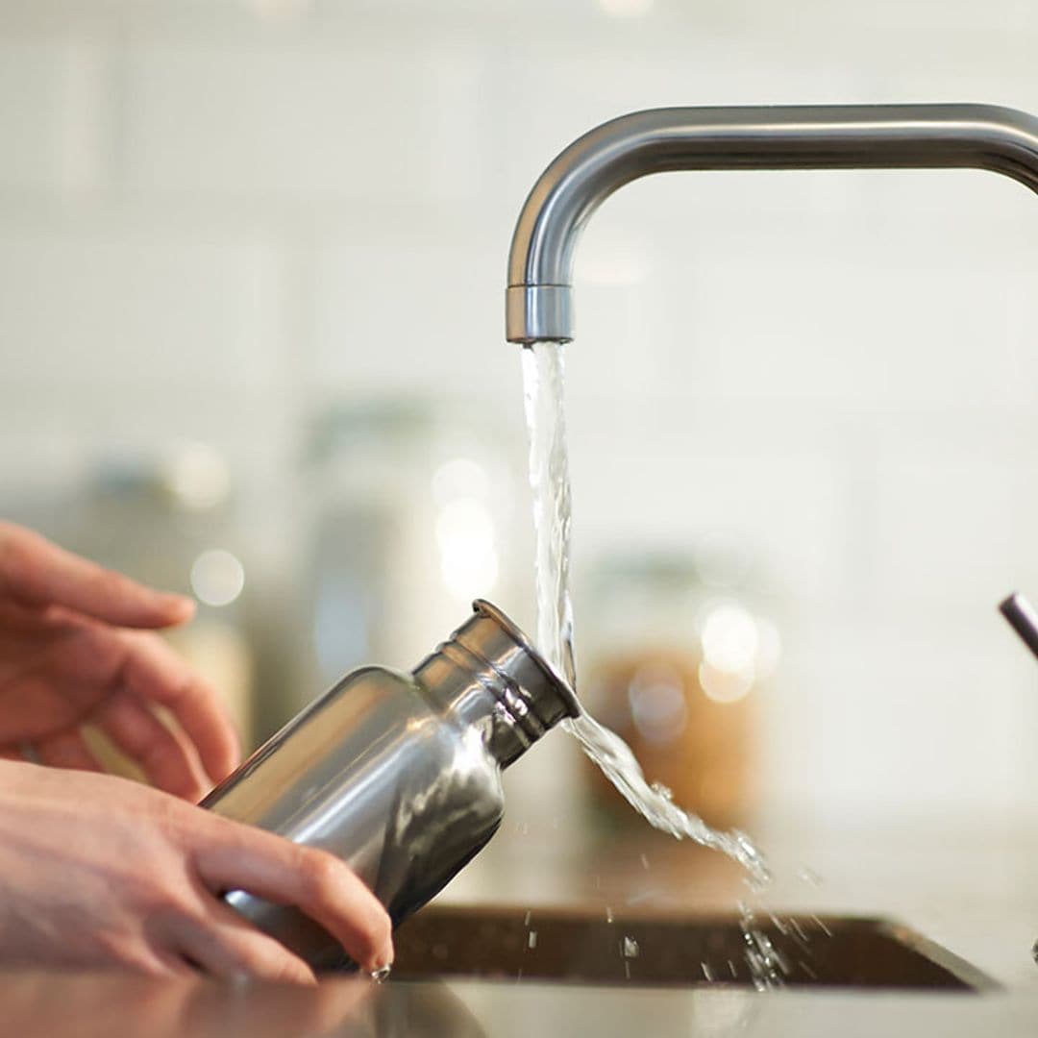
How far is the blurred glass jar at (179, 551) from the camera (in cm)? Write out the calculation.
Opposite edges: (200, 445), (245, 746)
Actual size ≈ 21.1 cm
Apparent size = √((245 − 200)² + (746 − 445)²) = 304 px
Focal length ≈ 2540 px
Depth = focal length × actual size ÷ apparent size = 2540 × 21.1 ÷ 304 = 176.3 cm
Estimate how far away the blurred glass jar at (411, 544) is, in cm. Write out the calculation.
Opposite edges: (407, 396), (407, 668)
Actual size ≈ 19.0 cm
Apparent size = 668 − 396 = 272 px
Depth = focal length × actual size ÷ apparent size = 2540 × 19.0 ÷ 272 = 177.4 cm
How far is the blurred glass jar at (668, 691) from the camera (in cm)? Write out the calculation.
Opposite edges: (715, 560), (715, 828)
Actual size ≈ 18.8 cm
Apparent size = 828 − 560 = 268 px
Depth = focal length × actual size ÷ apparent size = 2540 × 18.8 ÷ 268 = 178.2 cm
